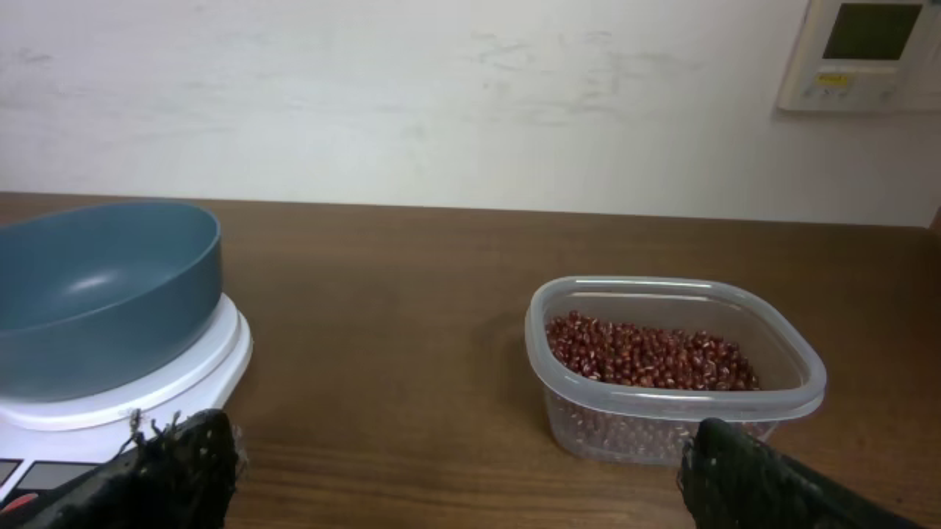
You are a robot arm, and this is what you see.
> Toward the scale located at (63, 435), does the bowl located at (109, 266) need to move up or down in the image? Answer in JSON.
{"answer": "down"}
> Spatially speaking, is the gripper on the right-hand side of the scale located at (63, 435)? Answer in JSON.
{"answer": true}
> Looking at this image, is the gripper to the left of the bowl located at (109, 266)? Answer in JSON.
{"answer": false}
